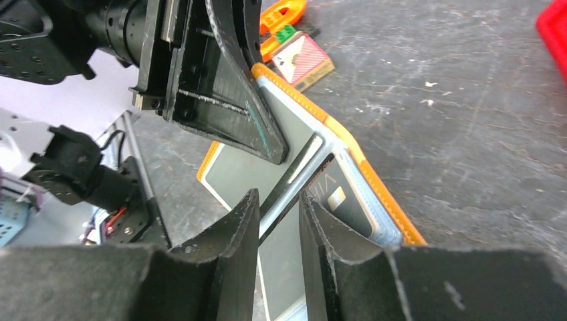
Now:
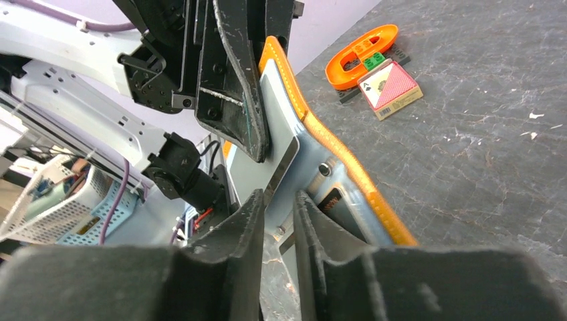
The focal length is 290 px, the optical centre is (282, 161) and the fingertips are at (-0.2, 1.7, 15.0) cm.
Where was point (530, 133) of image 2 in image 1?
[427, 100]
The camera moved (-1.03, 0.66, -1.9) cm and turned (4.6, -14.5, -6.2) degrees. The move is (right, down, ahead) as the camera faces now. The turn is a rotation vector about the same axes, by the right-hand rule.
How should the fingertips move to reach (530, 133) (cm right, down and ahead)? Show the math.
Match in image 1: (427, 100)
Lens distortion: small
Corrected for the turn = (427, 100) rotated by (-4.6, 14.5, 6.2) degrees = (538, 138)
Parallax in x = 538 − 530 = 8 px, too small to triangulate
Depth ≈ 27.0 cm
Right of the camera ≈ 23.4 cm
Down from the camera ≈ -2.6 cm
From the fingertips = (right, down, depth) − fingertips = (23.4, -2.6, 27.0) − (-0.2, 1.7, 15.0) = (23.6, -4.3, 12.0) cm
Between the fingers? no
